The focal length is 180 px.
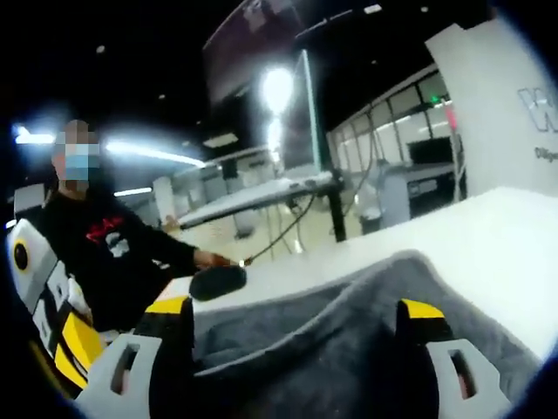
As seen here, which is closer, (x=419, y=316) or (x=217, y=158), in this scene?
(x=419, y=316)

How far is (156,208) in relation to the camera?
382.1cm

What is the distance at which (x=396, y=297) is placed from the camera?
0.15 m

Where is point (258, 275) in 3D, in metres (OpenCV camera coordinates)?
(-0.053, 0.094, 0.286)

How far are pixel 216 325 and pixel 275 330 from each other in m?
0.07

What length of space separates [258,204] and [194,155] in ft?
15.06

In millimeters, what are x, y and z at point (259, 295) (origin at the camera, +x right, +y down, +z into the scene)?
(-42, 104, 228)

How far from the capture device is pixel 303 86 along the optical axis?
26.7cm

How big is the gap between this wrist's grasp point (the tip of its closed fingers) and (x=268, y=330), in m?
0.07

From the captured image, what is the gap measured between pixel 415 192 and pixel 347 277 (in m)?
1.91

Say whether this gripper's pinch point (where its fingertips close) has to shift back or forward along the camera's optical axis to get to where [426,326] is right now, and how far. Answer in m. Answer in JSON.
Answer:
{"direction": "back", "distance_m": 0.065}

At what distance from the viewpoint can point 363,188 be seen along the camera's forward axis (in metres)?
2.21

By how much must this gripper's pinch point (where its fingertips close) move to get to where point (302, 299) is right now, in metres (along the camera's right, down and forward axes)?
(0.001, 0.040, 0.071)

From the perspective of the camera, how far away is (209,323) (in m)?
0.18

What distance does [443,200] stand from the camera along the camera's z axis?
5.569 ft

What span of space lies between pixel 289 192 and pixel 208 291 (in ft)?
0.63

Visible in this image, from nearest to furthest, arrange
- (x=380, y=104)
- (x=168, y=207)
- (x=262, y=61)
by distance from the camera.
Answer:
(x=262, y=61), (x=380, y=104), (x=168, y=207)

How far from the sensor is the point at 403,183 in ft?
5.35

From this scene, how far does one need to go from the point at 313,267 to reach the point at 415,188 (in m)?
1.90

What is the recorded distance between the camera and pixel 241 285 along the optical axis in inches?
10.10

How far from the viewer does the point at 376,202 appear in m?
2.04

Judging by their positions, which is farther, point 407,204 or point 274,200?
point 407,204

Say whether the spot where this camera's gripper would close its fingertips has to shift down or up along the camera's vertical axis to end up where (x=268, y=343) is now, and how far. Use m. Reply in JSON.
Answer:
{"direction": "down", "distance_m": 0.060}

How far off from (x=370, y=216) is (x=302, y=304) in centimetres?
210.5

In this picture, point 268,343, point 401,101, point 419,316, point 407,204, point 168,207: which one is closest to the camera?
point 419,316

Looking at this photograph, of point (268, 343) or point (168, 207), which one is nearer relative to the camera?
point (268, 343)

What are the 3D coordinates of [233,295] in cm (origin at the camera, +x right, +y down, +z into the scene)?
(-8.3, 11.2, 23.8)
